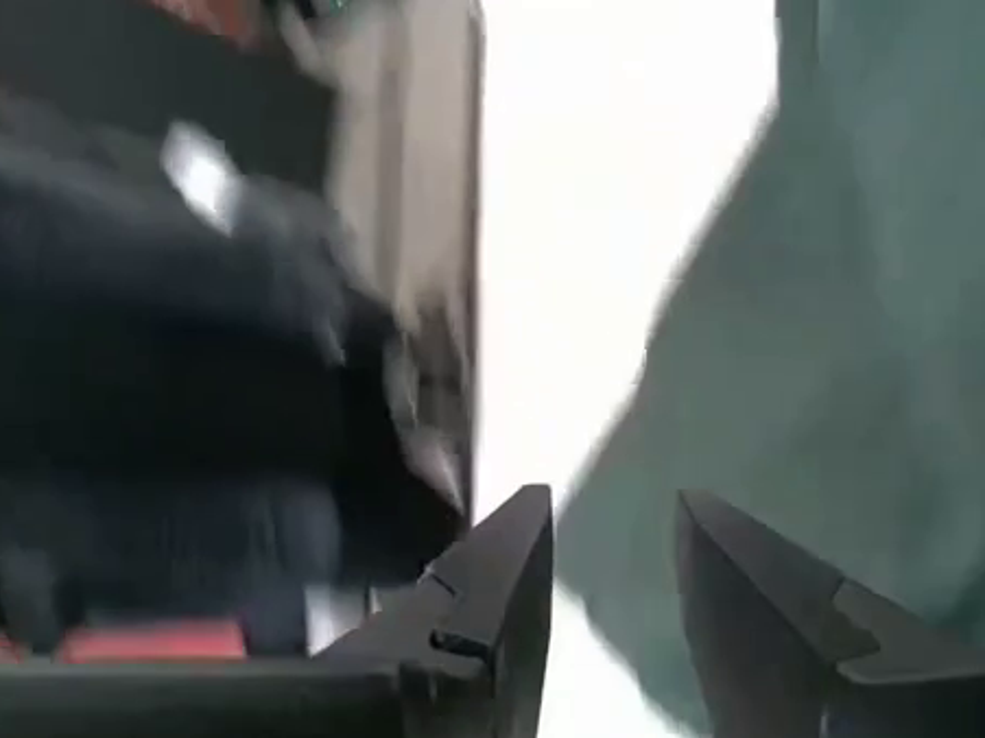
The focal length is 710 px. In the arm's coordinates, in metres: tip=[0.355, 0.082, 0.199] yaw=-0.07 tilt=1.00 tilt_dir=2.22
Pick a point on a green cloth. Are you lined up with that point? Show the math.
Green cloth: at (905, 324)
Going straight down, the gripper lands at: (961, 574)
Offset right in the image ≈ -0.002 m
Offset up in the image ≈ 0.085 m
Image right, in the arm's axes = (cos(yaw), sin(yaw)) = (cos(-0.07), sin(-0.07)) = (0.998, -0.070)
Image up, in the arm's axes = (-sin(yaw), cos(yaw)) = (0.070, 0.998)
Move = offset right · image right + offset up · image up = -0.002 · (0.998, -0.070) + 0.085 · (0.070, 0.998) = (0.004, 0.085) m
Goal = tip + move = (0.355, 0.082) + (0.004, 0.085) = (0.359, 0.167) m
Distance to move = √(0.004² + 0.085²) = 0.085 m
Lined up (within 0.02 m)? 0.085 ≥ 0.02, so no
